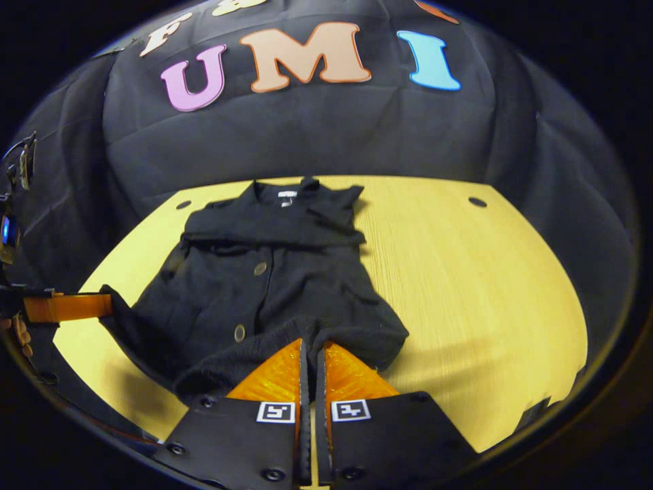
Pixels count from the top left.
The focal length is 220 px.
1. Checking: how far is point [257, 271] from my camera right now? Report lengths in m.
0.281 meters
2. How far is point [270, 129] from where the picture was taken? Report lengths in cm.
59.1 centimeters
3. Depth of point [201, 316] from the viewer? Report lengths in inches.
8.8 inches
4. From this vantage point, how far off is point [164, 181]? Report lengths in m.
0.699 meters
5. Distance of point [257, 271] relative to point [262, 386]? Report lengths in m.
0.213 meters
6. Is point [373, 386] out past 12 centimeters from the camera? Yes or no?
no
